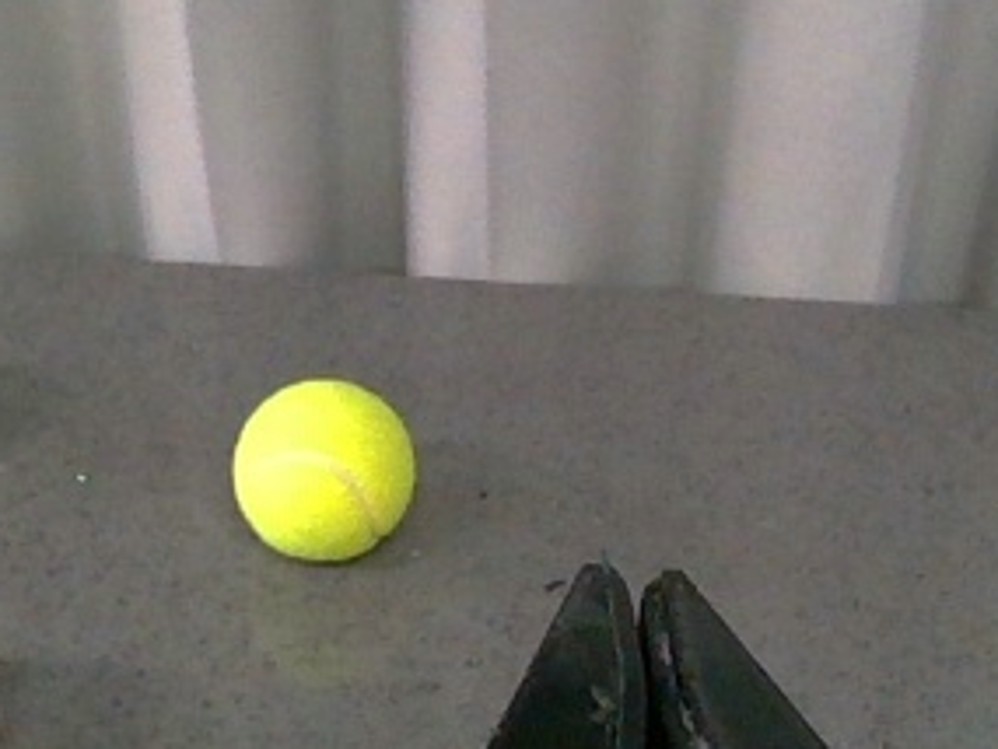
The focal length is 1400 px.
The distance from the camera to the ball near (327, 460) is 505 mm.
